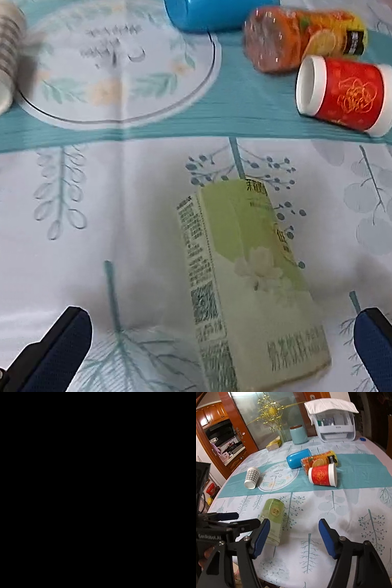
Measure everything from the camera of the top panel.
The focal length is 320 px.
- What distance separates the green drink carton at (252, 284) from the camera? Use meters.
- 0.133 meters.
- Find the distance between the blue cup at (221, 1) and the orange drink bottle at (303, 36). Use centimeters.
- 8.5 centimeters.
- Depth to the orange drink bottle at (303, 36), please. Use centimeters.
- 22.9 centimeters.
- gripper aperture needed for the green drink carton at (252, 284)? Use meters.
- 0.054 meters.
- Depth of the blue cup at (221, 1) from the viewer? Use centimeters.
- 24.0 centimeters.
